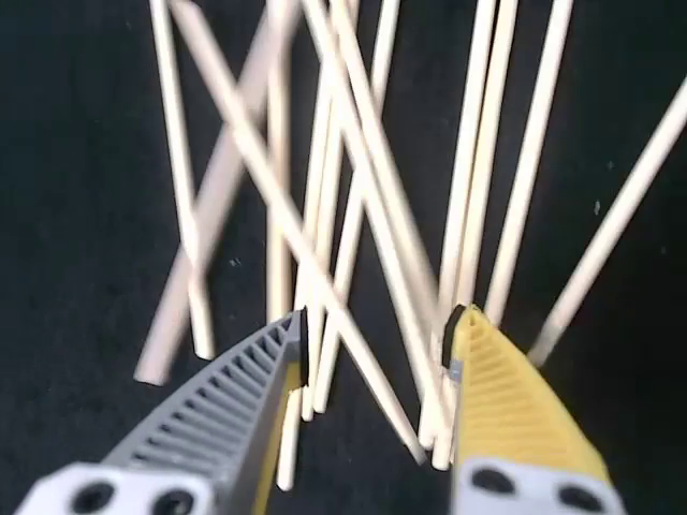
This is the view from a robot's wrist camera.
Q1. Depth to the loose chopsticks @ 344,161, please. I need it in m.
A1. 0.170

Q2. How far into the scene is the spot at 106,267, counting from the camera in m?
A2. 0.199

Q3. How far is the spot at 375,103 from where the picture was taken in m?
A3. 0.171

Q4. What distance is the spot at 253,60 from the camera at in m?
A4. 0.187

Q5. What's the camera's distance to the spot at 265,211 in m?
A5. 0.184

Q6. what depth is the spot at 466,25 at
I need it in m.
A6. 0.169

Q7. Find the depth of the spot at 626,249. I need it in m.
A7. 0.150

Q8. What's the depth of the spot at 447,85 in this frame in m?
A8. 0.170

